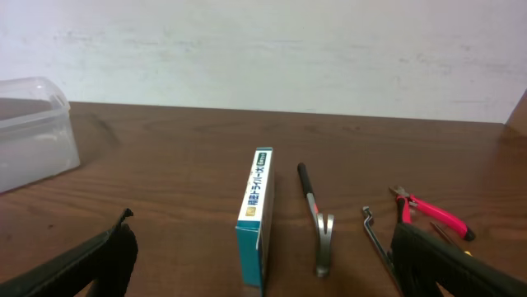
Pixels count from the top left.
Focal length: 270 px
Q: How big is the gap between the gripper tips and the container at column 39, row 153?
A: 399 mm.
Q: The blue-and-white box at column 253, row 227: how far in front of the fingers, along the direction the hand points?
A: 101 mm.
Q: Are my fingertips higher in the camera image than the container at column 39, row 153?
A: No.
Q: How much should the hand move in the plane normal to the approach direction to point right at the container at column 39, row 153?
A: Left: 301 mm / down: 85 mm.
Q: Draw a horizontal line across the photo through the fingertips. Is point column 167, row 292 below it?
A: Yes.
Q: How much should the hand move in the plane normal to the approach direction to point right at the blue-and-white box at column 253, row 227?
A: Left: 7 mm / down: 80 mm.
